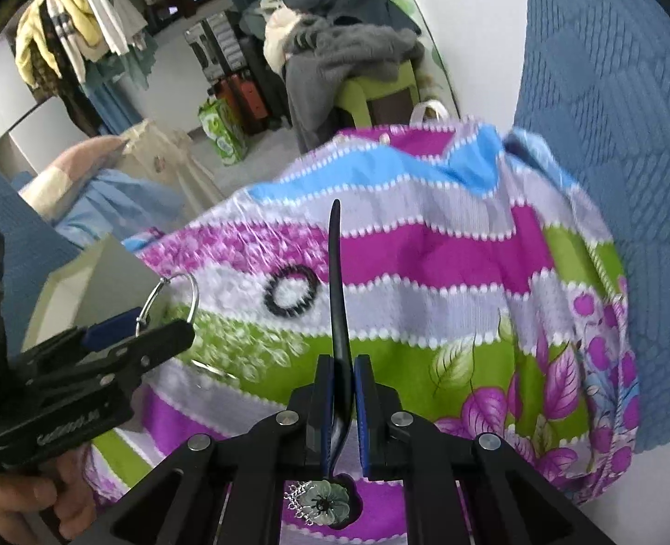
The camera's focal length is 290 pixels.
Between the flower ornament located at [324, 497] and pixel [507, 400], which is at greater depth?
[A] pixel [507, 400]
[B] the flower ornament located at [324, 497]
=> A
I'm trying to figure out if the black hair stick located at [338, 295] or pixel [497, 294] is closer to the camera. Which?
[A] pixel [497, 294]
[B] the black hair stick located at [338, 295]
=> B
Assess if pixel [252, 58] is at a larger distance from the camera than pixel [561, 301].
[A] Yes
[B] No
=> A
I'm checking: pixel [269, 440] further than 10 cm from the camera?
[A] Yes
[B] No
=> B
I'm trying to figure out if pixel [565, 180] or pixel [577, 320] is closer to the camera. Which?
[A] pixel [565, 180]
[B] pixel [577, 320]
=> B
Roughly how far is pixel [269, 440] from the black hair stick located at [338, 295] in the actual scene?
[A] 4.3 cm
[B] 8.1 cm
[C] 15.3 cm
=> B
Please determine how far apart pixel [565, 180] and the flower ornament located at [324, 497] are.
[A] 12.3 cm
[B] 58.7 cm
[C] 26.9 cm
=> C
Find the distance between pixel [561, 301] and pixel [252, 58].
[A] 92.5 cm
[B] 159.0 cm
=> B
